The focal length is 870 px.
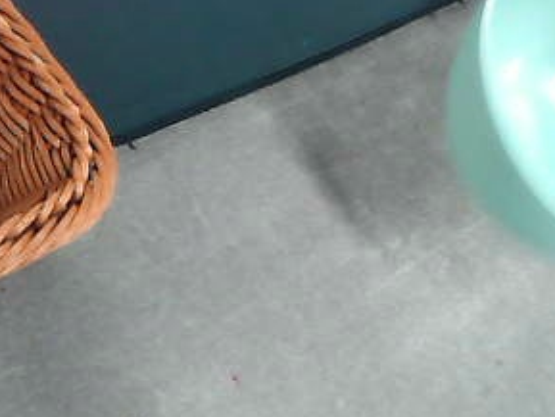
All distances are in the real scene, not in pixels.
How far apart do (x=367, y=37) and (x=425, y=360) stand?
17.3 cm

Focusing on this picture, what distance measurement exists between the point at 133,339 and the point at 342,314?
91 millimetres

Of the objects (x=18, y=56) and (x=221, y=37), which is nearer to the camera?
(x=18, y=56)

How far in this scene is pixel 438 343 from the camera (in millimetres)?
383

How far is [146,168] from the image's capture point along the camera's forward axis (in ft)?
1.251

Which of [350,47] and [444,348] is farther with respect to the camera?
[350,47]

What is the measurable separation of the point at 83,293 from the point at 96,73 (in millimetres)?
103

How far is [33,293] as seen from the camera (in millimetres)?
340

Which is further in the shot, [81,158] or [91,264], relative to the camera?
[91,264]

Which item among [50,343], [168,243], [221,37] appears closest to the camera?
[50,343]

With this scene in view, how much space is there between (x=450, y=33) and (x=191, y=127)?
0.166 metres

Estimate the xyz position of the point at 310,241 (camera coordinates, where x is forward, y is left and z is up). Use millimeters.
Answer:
(389, -14, -14)

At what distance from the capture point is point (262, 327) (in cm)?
36.1

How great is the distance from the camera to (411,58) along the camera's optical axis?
18.18 inches

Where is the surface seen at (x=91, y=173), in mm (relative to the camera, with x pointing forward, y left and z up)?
(300, 62, 11)

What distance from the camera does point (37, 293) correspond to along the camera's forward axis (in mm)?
340

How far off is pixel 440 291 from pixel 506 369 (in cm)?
4.7

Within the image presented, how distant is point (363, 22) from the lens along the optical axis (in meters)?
0.460

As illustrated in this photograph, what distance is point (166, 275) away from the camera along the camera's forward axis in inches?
14.17

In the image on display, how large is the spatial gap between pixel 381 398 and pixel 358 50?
0.184m

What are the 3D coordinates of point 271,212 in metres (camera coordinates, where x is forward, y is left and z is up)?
(0.390, 0.002, -0.002)

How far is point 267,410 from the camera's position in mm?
344

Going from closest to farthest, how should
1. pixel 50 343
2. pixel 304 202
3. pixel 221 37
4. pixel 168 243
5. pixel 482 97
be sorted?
pixel 482 97
pixel 50 343
pixel 168 243
pixel 304 202
pixel 221 37
